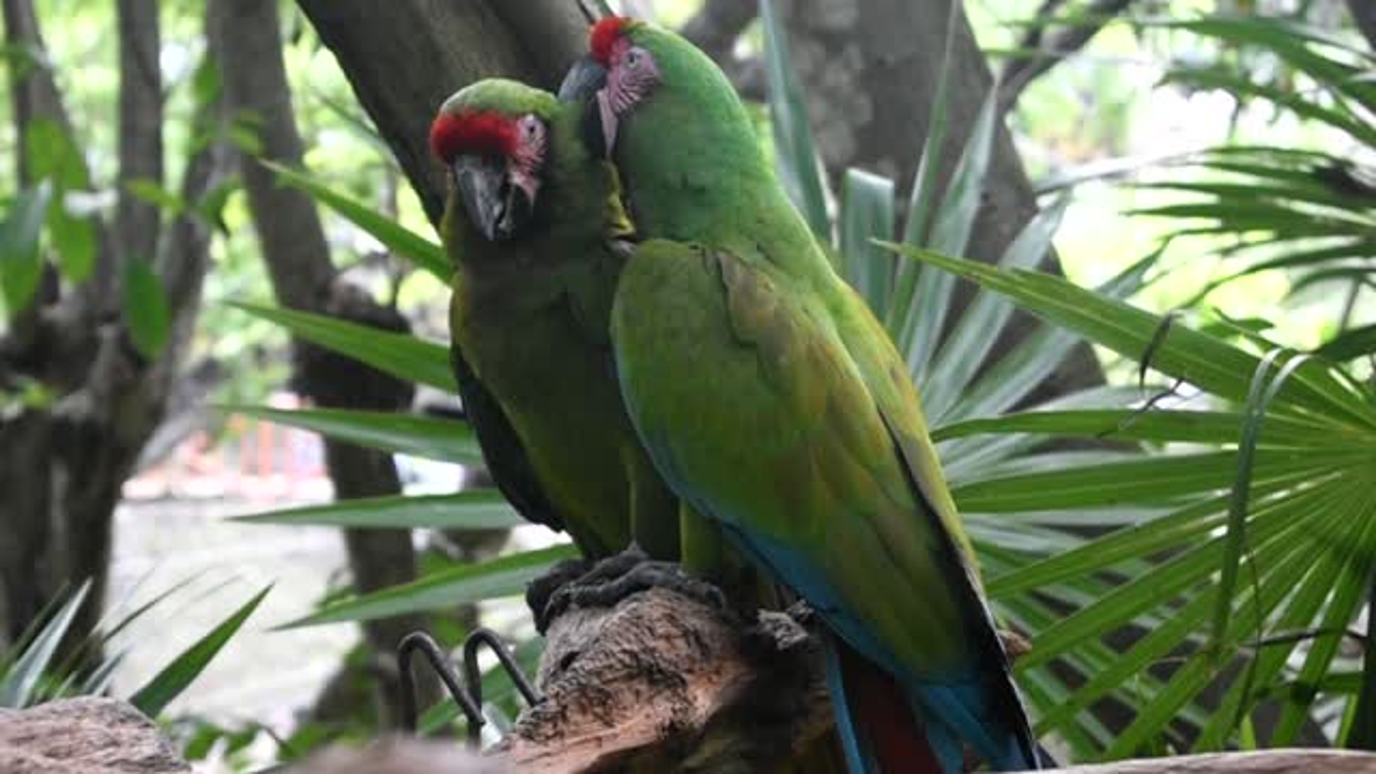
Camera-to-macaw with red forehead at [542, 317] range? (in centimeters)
201 cm
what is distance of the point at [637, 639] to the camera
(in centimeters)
166 cm
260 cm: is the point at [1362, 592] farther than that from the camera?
No
